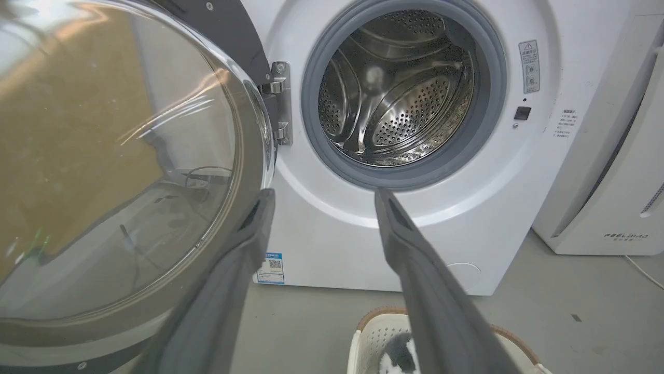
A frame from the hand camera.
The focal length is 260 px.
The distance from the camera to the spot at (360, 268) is 59.2 cm.
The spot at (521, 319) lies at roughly 59.6 cm from the camera.
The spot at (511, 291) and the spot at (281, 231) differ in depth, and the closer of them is the spot at (281, 231).
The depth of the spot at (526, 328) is 57.7 cm.
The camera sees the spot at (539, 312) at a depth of 61.2 cm.
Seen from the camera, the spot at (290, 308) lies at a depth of 61.7 cm.
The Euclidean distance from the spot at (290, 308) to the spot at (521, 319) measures 56.8 cm.
